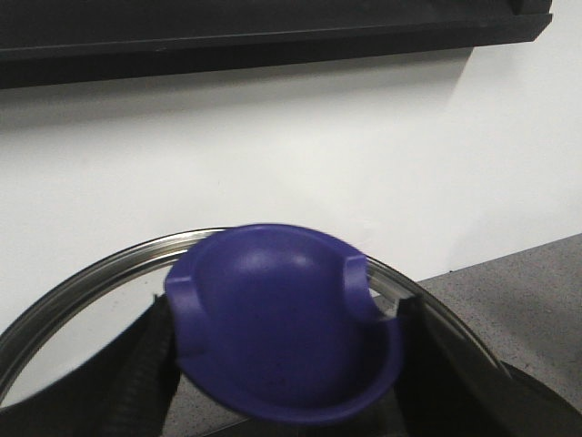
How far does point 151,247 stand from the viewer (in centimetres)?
18.1

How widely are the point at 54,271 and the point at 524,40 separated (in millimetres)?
437

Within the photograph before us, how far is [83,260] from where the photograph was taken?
0.38 meters

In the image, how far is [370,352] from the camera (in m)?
0.11

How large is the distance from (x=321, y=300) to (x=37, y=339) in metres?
0.10

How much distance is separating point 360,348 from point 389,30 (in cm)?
27.4

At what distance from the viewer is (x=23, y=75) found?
0.832 ft

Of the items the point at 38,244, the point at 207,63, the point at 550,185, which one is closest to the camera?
the point at 207,63

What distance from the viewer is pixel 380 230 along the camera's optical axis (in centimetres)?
50.3

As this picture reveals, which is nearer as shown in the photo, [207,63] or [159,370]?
[159,370]

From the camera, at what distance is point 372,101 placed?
42.2cm

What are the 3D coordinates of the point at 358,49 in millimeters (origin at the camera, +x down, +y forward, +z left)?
(-110, 328, -49)

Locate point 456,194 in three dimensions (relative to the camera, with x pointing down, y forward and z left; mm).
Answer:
(-7, 525, -192)

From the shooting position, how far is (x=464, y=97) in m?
0.46

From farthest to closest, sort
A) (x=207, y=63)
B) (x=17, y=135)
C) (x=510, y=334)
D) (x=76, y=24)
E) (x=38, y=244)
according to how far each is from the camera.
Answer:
(x=510, y=334), (x=38, y=244), (x=17, y=135), (x=207, y=63), (x=76, y=24)

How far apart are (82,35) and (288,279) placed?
0.22m

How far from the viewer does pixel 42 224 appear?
1.144 ft

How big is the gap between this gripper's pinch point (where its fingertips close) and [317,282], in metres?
0.02

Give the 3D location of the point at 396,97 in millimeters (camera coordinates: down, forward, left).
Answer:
(-98, 431, -100)

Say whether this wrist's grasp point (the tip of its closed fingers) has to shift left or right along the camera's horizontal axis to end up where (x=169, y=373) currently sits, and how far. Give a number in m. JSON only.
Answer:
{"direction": "left", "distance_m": 0.027}

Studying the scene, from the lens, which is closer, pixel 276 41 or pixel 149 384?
pixel 149 384

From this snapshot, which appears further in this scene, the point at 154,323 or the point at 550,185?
the point at 550,185

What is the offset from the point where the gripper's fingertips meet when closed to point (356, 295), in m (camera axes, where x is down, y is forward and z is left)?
(-0.008, 0.003, -0.018)

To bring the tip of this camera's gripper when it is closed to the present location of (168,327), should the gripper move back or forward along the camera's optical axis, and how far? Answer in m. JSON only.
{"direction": "back", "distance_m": 0.018}

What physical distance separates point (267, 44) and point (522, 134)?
0.36 metres

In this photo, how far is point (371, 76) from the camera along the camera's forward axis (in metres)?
0.41

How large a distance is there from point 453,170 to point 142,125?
33.8 centimetres
